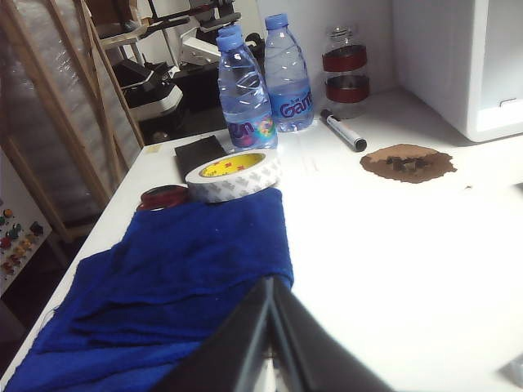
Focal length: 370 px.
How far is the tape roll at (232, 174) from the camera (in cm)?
42.5
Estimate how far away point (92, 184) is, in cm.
115.9
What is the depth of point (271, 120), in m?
0.530
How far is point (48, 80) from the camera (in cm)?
97.3
